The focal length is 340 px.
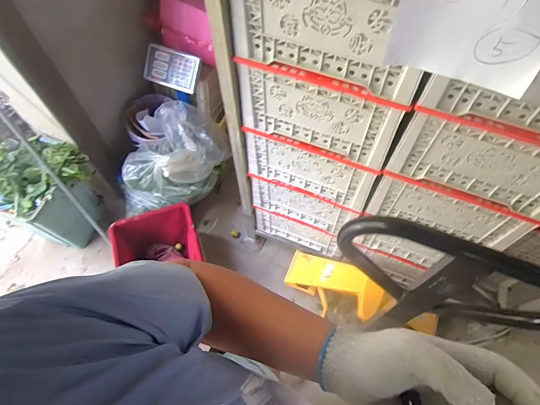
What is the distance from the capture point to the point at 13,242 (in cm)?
169.5

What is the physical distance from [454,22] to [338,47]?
0.741 ft

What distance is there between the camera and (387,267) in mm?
1345

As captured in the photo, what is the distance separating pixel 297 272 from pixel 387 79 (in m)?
0.99

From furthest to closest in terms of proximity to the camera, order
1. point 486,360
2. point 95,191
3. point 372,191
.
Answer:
point 95,191 > point 372,191 > point 486,360

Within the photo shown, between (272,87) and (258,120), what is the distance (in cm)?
13.8

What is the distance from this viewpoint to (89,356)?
0.651 ft

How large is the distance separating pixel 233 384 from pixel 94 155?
1560 mm

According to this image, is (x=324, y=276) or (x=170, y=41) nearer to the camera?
(x=324, y=276)

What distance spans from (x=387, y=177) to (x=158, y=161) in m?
0.97

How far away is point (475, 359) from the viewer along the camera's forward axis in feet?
0.90

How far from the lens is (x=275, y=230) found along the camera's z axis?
5.054 feet

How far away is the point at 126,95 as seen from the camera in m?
1.59

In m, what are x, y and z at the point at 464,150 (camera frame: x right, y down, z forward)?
(0.445, -0.120, 0.751)

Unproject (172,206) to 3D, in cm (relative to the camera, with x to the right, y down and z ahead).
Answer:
(-42.3, 1.7, 149.1)

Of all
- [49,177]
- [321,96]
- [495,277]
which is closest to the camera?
[321,96]

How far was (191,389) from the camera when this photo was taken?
0.787ft

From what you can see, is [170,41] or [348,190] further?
[170,41]

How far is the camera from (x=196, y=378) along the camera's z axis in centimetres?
25.1

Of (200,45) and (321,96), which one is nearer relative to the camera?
(321,96)

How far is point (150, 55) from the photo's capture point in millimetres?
1383

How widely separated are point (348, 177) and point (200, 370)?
2.674 ft

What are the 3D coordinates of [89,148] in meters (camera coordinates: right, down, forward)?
(-0.805, -0.242, 1.546)
